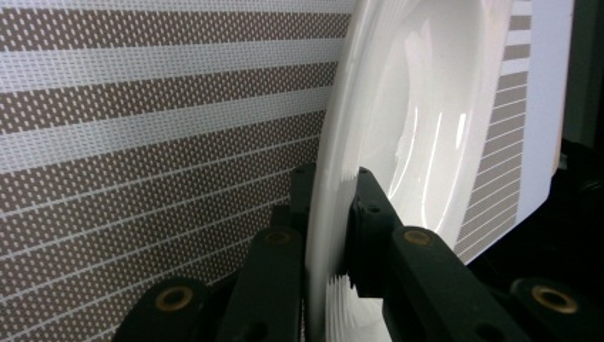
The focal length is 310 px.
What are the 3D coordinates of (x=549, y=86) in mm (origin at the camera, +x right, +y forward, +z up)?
(248, 308, 84)

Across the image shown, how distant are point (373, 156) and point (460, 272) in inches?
4.22

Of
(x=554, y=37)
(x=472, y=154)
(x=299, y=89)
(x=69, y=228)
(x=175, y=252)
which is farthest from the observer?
(x=554, y=37)

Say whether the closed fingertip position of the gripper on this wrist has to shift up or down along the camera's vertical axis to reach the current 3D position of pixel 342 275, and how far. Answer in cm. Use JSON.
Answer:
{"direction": "down", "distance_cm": 2.1}

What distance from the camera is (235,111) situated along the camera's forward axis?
0.128 meters

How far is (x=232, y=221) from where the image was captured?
0.438 ft

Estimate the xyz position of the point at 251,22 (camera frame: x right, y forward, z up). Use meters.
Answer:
(-0.020, 0.126, 0.061)

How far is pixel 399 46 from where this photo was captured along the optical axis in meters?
0.151

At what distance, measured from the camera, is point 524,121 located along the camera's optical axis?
288 mm

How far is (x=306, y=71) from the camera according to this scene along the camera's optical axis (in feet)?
0.475

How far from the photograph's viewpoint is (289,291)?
56mm

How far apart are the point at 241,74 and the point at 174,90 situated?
1.09 inches

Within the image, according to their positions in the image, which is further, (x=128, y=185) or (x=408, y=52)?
(x=408, y=52)

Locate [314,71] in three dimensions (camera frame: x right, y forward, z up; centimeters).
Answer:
(0.6, 14.7, 4.7)

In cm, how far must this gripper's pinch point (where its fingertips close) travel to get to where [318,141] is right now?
4.7

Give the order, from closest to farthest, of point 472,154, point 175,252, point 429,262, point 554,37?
point 429,262
point 175,252
point 472,154
point 554,37

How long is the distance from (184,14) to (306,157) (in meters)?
0.078

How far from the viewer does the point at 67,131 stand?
9.7 centimetres

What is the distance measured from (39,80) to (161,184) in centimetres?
4.8

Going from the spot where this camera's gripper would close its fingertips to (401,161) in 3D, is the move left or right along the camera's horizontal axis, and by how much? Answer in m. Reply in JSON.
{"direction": "right", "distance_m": 0.047}

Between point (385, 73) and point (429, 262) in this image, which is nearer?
point (429, 262)

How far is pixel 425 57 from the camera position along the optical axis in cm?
16.3

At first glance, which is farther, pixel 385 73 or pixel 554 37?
pixel 554 37

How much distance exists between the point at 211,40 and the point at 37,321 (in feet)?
0.369

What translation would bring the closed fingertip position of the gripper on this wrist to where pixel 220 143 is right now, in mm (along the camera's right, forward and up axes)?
(-42, 13, 18)

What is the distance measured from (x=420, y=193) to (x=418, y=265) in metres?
0.129

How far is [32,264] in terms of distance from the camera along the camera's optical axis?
0.097m
